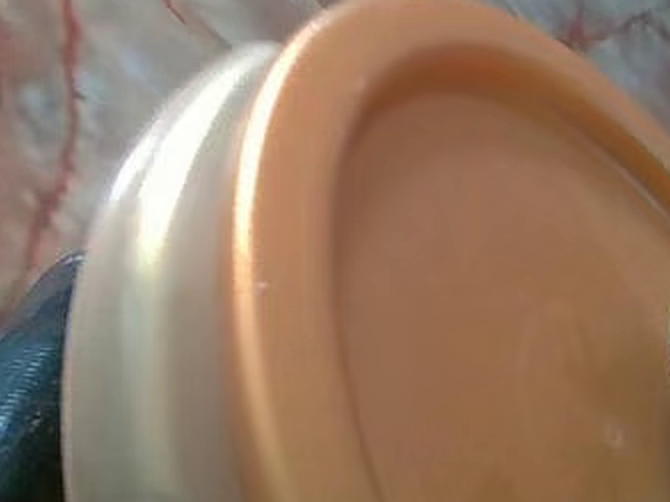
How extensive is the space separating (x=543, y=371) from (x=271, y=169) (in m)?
0.054

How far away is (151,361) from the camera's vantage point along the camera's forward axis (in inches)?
2.36

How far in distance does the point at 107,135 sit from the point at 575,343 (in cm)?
8.7

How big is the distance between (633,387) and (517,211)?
3.1 centimetres

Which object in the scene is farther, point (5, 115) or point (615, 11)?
point (615, 11)

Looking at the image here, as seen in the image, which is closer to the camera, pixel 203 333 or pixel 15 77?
pixel 203 333

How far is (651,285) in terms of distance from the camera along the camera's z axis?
0.134 metres

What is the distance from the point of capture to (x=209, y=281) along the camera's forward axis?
6.1cm

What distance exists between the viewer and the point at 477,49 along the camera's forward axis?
11.1 centimetres

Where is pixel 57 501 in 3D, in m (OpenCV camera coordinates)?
(-0.023, 0.020, 0.066)

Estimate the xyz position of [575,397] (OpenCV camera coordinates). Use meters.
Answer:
(0.032, 0.019, 0.106)

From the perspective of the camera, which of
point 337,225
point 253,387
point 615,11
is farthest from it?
point 615,11

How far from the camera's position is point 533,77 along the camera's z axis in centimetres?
12.3

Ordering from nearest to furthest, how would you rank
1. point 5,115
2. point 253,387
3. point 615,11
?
point 253,387, point 5,115, point 615,11

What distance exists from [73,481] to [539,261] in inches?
2.91

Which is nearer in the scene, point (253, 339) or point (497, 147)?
point (253, 339)

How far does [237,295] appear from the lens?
0.058 metres

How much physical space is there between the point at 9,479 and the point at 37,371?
0.011 m

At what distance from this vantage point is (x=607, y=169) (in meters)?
0.140

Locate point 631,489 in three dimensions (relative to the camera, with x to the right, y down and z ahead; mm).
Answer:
(39, 31, 104)

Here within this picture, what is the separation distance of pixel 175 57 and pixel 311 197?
108mm

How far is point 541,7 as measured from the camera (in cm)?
32.6

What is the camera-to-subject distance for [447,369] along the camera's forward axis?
0.303 ft
